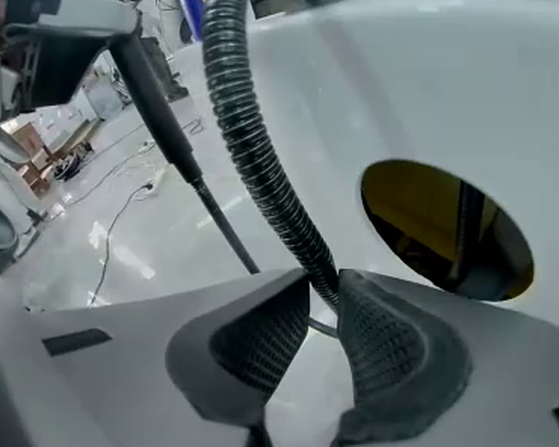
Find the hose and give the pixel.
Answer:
(243, 89)

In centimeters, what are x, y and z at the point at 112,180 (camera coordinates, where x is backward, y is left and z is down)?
(-156.1, 125.4, -25.1)

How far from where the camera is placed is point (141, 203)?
46.57 inches

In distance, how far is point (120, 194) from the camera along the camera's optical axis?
1.359 m

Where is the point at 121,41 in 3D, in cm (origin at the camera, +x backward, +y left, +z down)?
(-13.2, 13.5, -13.2)

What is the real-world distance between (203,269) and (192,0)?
736mm

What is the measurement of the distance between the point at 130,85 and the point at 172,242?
83.5 cm

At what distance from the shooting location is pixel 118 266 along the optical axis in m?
0.949

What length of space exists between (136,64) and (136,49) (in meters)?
0.013

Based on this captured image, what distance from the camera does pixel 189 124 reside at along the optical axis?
1778 millimetres

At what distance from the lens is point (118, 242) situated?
3.447 feet

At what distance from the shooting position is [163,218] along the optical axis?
1.040 metres

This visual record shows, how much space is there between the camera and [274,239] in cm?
77.6

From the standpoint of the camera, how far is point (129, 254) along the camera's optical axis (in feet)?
3.182

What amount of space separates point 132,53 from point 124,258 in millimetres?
1029
